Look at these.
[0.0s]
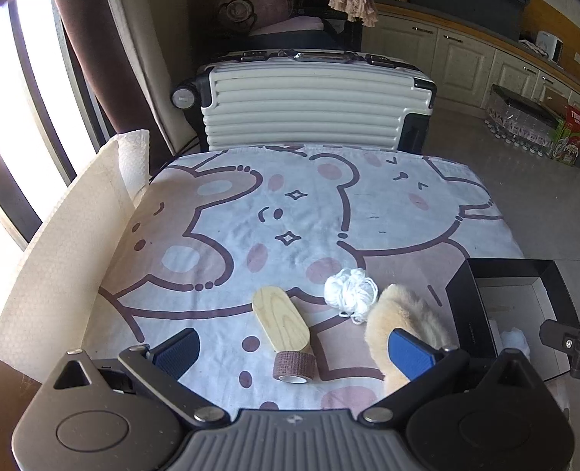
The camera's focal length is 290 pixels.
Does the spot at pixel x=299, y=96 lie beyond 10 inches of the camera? yep
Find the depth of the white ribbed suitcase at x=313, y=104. Depth: 20.7 inches.
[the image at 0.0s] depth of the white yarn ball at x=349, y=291 I'd say 12.5 inches.
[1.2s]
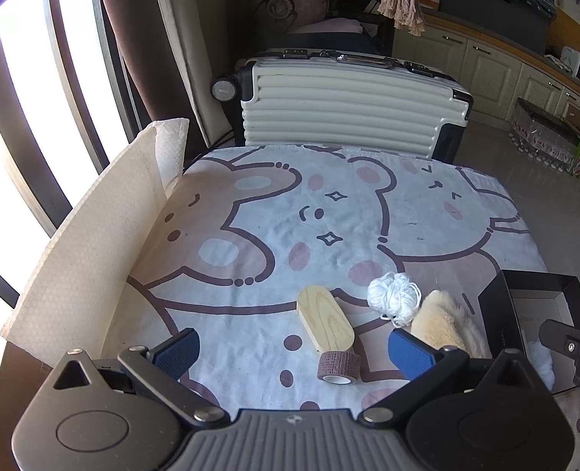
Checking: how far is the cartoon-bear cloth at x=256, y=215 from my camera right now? It's about 18.2 inches away.
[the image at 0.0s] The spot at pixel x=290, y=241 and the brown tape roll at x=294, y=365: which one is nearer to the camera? The nearer one is the brown tape roll at x=294, y=365.
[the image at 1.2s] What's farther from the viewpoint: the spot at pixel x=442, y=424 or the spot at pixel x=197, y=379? The spot at pixel x=197, y=379, I'd say.
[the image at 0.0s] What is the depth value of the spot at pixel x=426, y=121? Looks like 21.3 inches.
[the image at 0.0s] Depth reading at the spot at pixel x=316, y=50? The spot at pixel x=316, y=50 sits about 23.1 inches away.
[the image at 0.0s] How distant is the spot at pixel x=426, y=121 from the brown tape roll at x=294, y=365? Close to 22.0 inches.
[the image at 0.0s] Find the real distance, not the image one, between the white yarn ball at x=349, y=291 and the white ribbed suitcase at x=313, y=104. That's roughly 15.3 inches.
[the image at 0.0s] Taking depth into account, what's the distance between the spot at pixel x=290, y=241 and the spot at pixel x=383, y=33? Approximately 47.7 inches.
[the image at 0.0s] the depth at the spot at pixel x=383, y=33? Around 40.5 inches.
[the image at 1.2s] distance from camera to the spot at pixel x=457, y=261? Roughly 15.4 inches from the viewpoint.
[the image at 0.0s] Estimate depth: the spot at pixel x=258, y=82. The depth is 19.4 inches.
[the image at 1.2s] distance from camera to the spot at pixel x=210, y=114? Its depth is about 21.7 inches.
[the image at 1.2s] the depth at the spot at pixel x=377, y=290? Maybe 12.8 inches.
